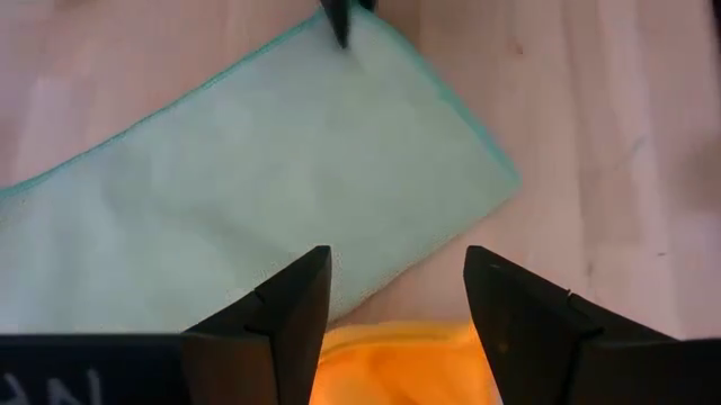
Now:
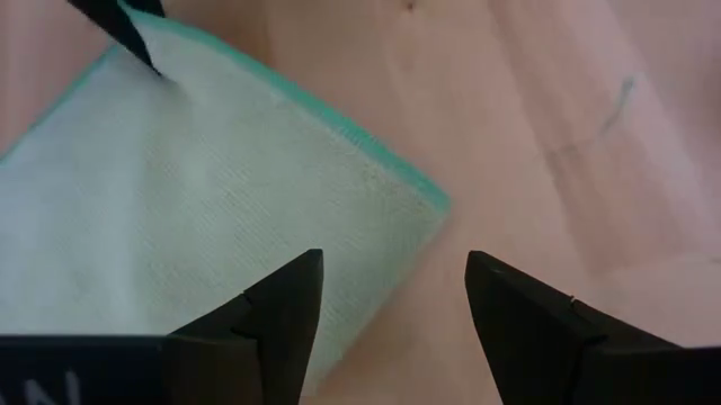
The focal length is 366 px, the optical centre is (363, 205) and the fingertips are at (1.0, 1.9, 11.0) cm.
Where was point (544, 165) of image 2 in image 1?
[576, 177]
